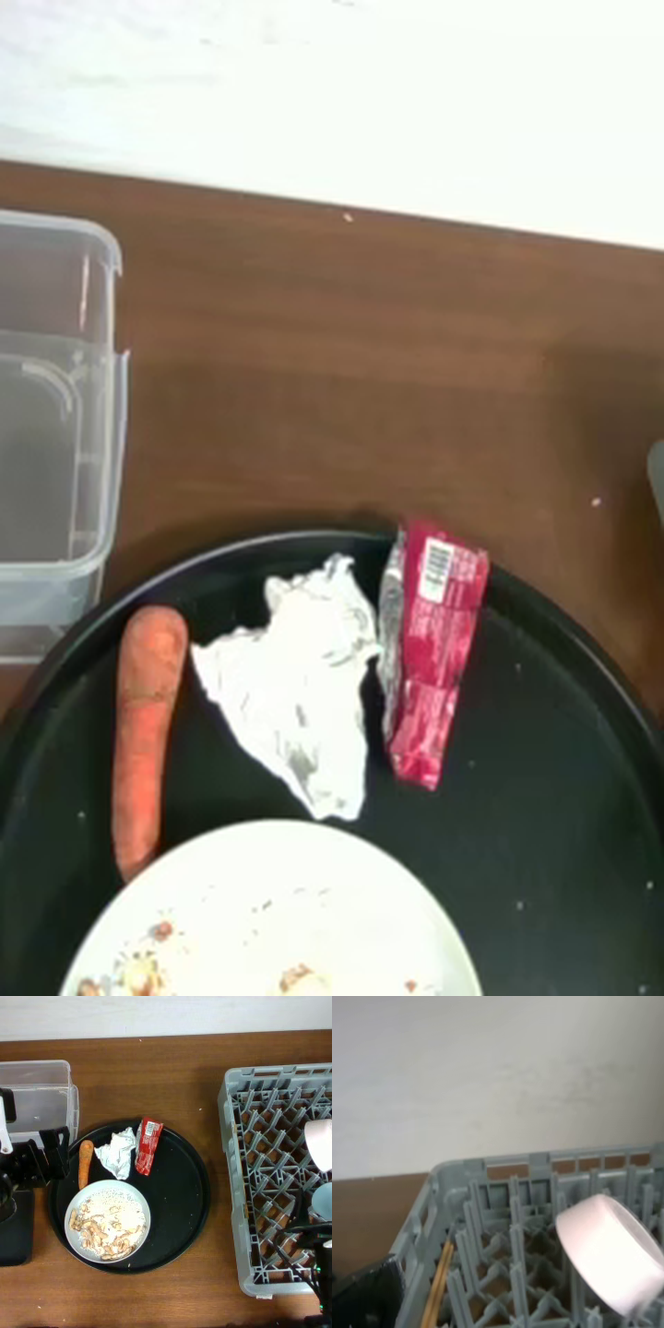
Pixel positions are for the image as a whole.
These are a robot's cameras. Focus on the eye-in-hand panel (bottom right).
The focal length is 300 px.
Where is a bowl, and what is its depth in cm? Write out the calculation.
Location: (613, 1254)
Edges: (573, 1207), (654, 1298)
Apparent size = √((654 − 573)² + (1298 − 1207)²) = 122 px
Actual size ≈ 10.0 cm
Depth = focal length × actual size / apparent size = 300 × 10.0 / 122 = 24.6 cm
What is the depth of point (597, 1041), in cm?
57.1
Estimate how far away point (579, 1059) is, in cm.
58.0
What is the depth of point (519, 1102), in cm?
60.5
